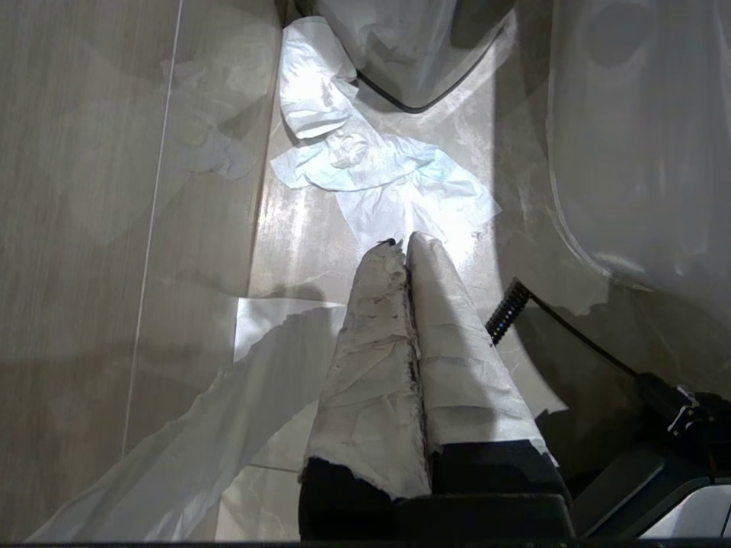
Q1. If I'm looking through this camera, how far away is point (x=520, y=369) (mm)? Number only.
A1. 592

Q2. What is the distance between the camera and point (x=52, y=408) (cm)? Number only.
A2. 25

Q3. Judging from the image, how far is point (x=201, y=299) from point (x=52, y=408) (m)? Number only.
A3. 0.19

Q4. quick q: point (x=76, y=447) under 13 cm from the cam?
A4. no

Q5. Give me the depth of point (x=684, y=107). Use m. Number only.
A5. 0.34

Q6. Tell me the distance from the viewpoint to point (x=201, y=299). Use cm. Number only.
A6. 43

